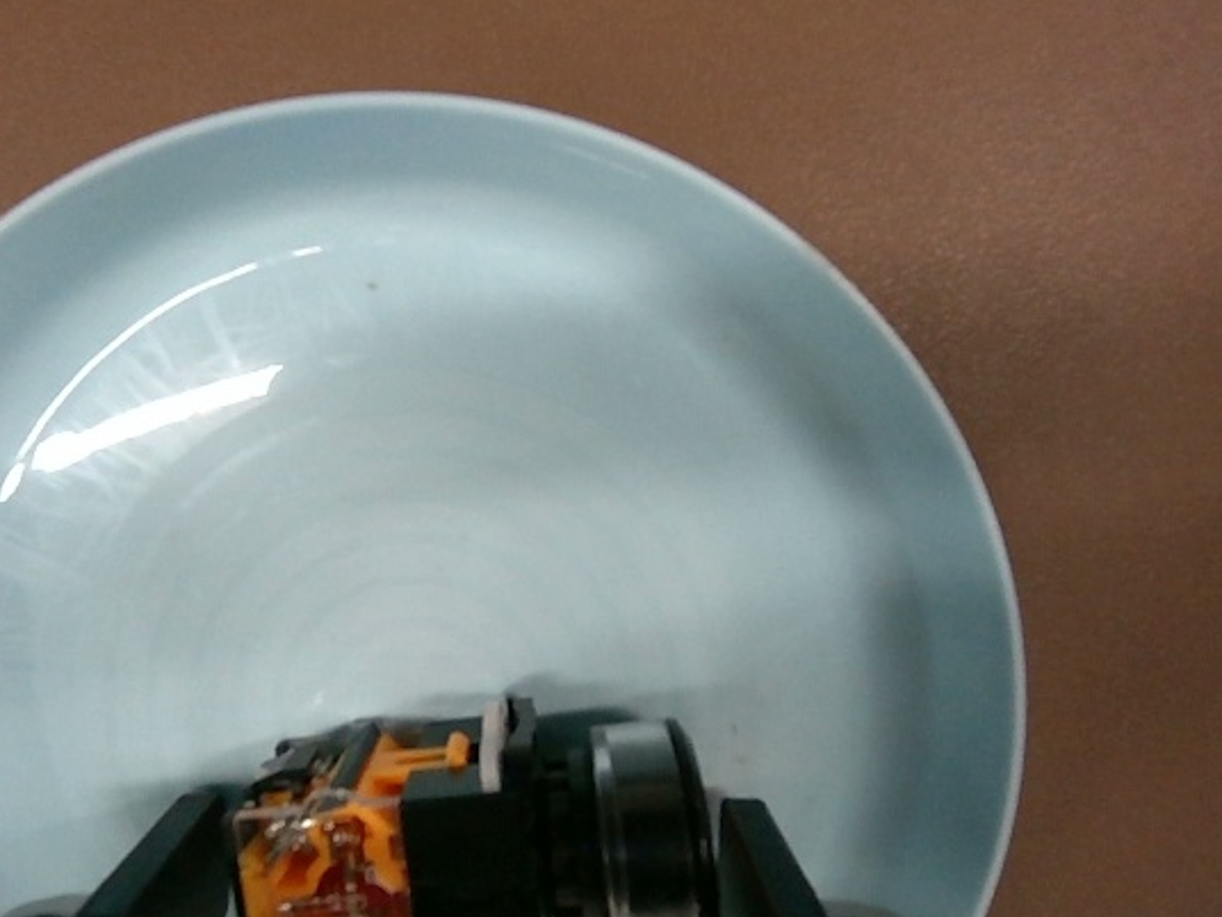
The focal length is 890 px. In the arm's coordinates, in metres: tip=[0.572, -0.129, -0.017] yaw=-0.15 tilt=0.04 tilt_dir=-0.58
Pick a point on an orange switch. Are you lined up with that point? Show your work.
Orange switch: pixel (477, 874)
Going straight down, the gripper lands at: (471, 850)
Offset right in the image ~ 0.002 m
Offset up in the image ~ 0.018 m (as if seen from straight overhead; perspective puts the point's pixel below the landing spot)
Image right, in the arm's axes = (cos(yaw), sin(yaw)) = (cos(-0.15), sin(-0.15)) = (0.989, -0.149)
Image up, in the arm's axes = (-sin(yaw), cos(yaw)) = (0.149, 0.989)
Move = offset right * image right + offset up * image up = 0.002 * (0.989, -0.149) + 0.018 * (0.149, 0.989) = (0.005, 0.018) m
Goal = tip + move = (0.572, -0.129) + (0.005, 0.018) = (0.577, -0.111) m
Length of the move = sqrt(0.005**2 + 0.018**2) = 0.019 m
Lined up (within 0.02 m)? 0.019 < 0.02, so yes
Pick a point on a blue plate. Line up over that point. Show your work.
Blue plate: pixel (748, 370)
Going straight down, the gripper lands at: (471, 850)
Offset right in the image ~ 0.046 m
Offset up in the image ~ 0.087 m
Image right, in the arm's axes = (cos(yaw), sin(yaw)) = (cos(-0.15), sin(-0.15)) = (0.989, -0.149)
Image up, in the arm's axes = (-sin(yaw), cos(yaw)) = (0.149, 0.989)
Move = offset right * image right + offset up * image up = 0.046 * (0.989, -0.149) + 0.087 * (0.149, 0.989) = (0.058, 0.079) m
Goal = tip + move = (0.572, -0.129) + (0.058, 0.079) = (0.630, -0.050) m
Length of the move = sqrt(0.058**2 + 0.079**2) = 0.098 m
Lined up before moving (within 0.02 m)? 0.098 >= 0.02, so no
